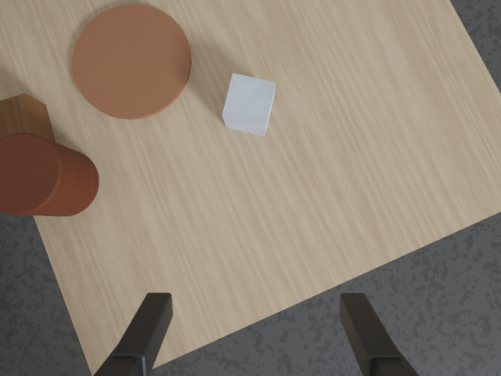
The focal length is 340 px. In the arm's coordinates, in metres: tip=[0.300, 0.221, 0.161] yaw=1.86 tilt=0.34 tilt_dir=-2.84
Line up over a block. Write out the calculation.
Block: pixel (248, 104)
Spot straight below the gripper: (256, 263)
Gap right in the image ≈ -0.005 m
Gap up in the image ≈ 0.108 m
Image right, in the arm's axes = (cos(yaw), sin(yaw)) = (cos(1.86), sin(1.86)) = (-0.285, 0.958)
Image up, in the arm's axes = (-sin(yaw), cos(yaw)) = (-0.958, -0.285)
Move = gap right × image right + gap up × image up = -0.005 × (-0.285, 0.958) + 0.108 × (-0.958, -0.285) = (-0.102, -0.036) m
New position = tip + move = (0.300, 0.221) + (-0.102, -0.036) = (0.198, 0.185) m
Length of the move = √((-0.102)² + (-0.036)²) = 0.108 m
Already lined up (within 0.02 m)? 0.108 ≥ 0.02, so no
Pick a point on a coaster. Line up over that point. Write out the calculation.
Coaster: pixel (131, 61)
Spot straight below the gripper: (256, 263)
Gap right in the image ≈ -0.096 m
Gap up in the image ≈ 0.153 m
Image right, in the arm's axes = (cos(yaw), sin(yaw)) = (cos(1.86), sin(1.86)) = (-0.285, 0.958)
Image up, in the arm's axes = (-sin(yaw), cos(yaw)) = (-0.958, -0.285)
Move = gap right × image right + gap up × image up = -0.096 × (-0.285, 0.958) + 0.153 × (-0.958, -0.285) = (-0.119, -0.136) m
New position = tip + move = (0.300, 0.221) + (-0.119, -0.136) = (0.181, 0.085) m
Length of the move = √((-0.119)² + (-0.136)²) = 0.181 m
Already lined up (within 0.02 m)? 0.181 ≥ 0.02, so no
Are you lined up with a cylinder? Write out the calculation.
Cylinder: pixel (45, 177)
Spot straight below the gripper: (256, 263)
Gap right in the image ≈ -0.127 m
Gap up in the image ≈ 0.056 m
Image right, in the arm's axes = (cos(yaw), sin(yaw)) = (cos(1.86), sin(1.86)) = (-0.285, 0.958)
Image up, in the arm's axes = (-sin(yaw), cos(yaw)) = (-0.958, -0.285)
Move = gap right × image right + gap up × image up = -0.127 × (-0.285, 0.958) + 0.056 × (-0.958, -0.285) = (-0.017, -0.138) m
New position = tip + move = (0.300, 0.221) + (-0.017, -0.138) = (0.283, 0.083) m
Length of the move = √((-0.017)² + (-0.138)²) = 0.139 m
Lined up (within 0.02 m)? 0.139 ≥ 0.02, so no
